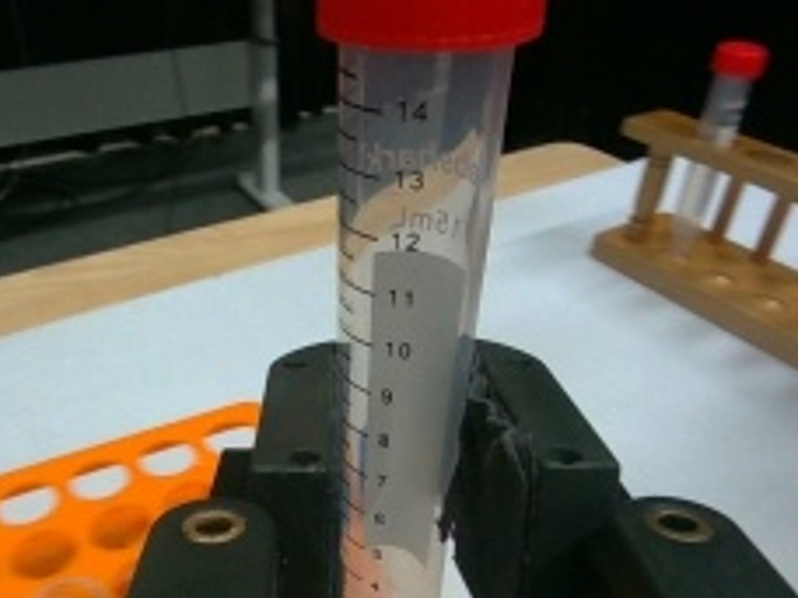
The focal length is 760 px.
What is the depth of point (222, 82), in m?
1.766
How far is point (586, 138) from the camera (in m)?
1.313
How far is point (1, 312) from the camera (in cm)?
43.6
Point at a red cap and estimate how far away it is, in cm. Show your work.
Location: (418, 5)
Endpoints: (320, 6), (544, 6)
Span in pixels = 544 - 320 = 224 px
Real span: about 1.8 cm
Distance from the camera = focal length * real span / span in pixels = 760 * 1.8 / 224 = 6.1 cm
